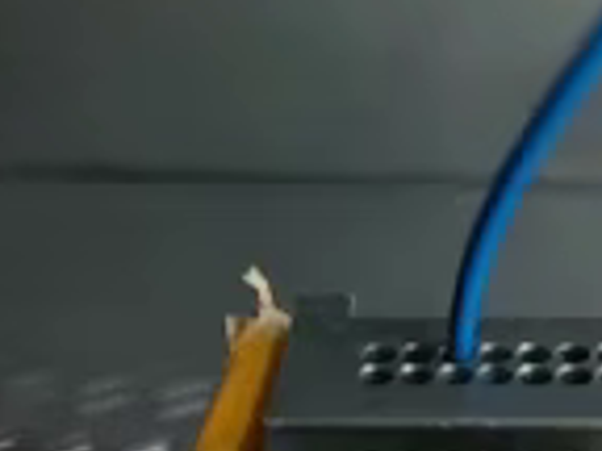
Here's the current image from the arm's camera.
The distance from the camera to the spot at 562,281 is 10.8in.
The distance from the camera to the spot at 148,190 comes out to 11.6in.
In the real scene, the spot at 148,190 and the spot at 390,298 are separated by 2.4in, point to point.
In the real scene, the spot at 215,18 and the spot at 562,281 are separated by 3.8in, point to point.
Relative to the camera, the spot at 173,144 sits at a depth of 11.4in.
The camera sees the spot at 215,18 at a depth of 11.0in.
